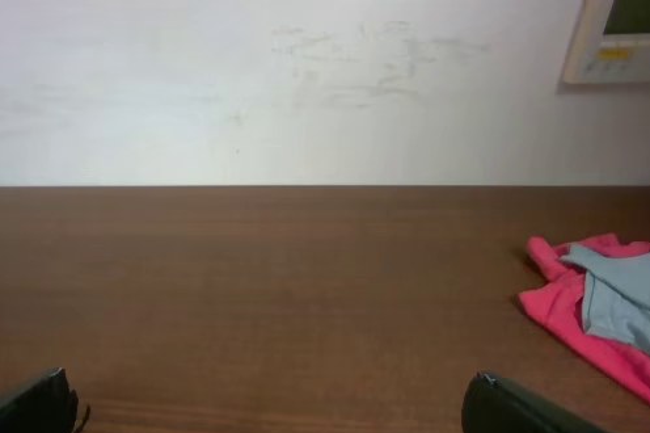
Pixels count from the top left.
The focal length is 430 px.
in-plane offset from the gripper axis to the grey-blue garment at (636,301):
306 mm to the right, 125 mm down
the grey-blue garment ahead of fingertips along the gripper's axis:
227 mm
